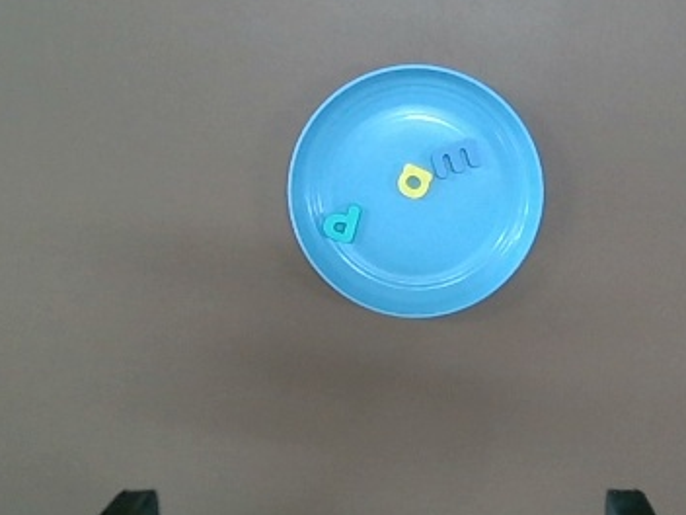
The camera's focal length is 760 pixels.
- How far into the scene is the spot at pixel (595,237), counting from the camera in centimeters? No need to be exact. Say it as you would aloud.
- sixty centimetres
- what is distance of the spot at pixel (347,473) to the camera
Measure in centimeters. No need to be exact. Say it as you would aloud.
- sixty-six centimetres
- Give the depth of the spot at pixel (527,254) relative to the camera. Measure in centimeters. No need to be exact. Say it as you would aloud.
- sixty-one centimetres
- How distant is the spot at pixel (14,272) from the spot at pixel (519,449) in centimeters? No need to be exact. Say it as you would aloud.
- forty-five centimetres
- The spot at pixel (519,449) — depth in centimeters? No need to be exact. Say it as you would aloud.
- sixty-four centimetres
